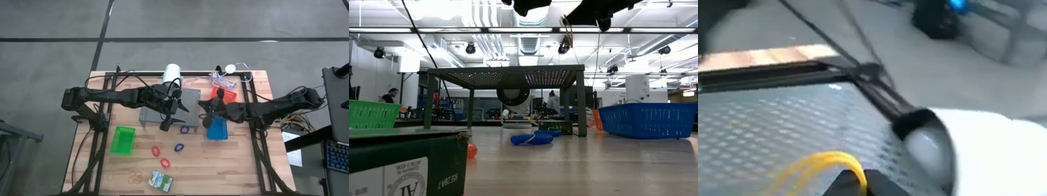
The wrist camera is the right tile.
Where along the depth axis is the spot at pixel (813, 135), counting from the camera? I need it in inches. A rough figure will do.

14

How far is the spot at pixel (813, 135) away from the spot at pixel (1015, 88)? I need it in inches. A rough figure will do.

114

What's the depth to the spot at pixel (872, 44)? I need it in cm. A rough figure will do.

333

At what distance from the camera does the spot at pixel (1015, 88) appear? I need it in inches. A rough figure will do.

119

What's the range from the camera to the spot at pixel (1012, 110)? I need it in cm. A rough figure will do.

268

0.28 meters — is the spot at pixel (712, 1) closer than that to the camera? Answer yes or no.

Yes

